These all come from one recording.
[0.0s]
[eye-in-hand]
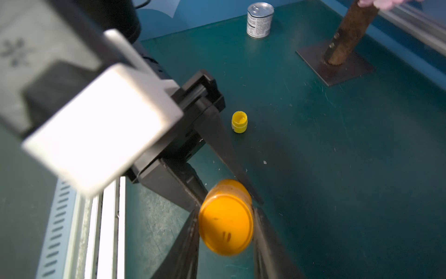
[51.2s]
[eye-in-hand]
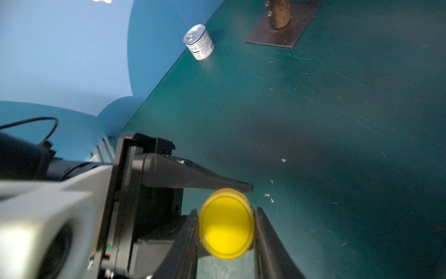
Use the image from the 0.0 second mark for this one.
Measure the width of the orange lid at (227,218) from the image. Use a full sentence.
Edge to edge, the orange lid at (227,218) spans 29 mm.
